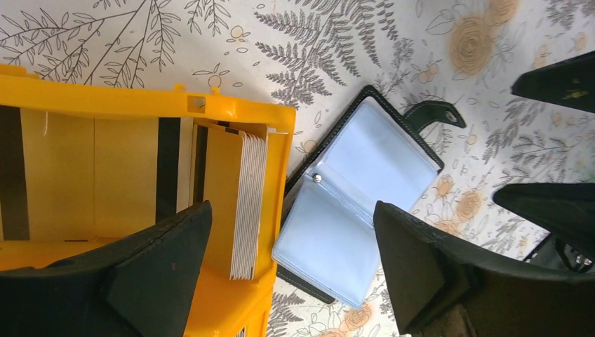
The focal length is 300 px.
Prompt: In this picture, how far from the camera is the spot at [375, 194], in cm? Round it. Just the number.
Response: 24

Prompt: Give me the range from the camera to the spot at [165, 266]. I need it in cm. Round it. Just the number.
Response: 10

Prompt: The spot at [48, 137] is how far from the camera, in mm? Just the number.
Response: 173

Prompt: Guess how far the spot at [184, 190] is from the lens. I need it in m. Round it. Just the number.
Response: 0.20

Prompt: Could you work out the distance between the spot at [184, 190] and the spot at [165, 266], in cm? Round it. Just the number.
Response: 11

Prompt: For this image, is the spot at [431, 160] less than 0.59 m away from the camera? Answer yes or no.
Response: yes

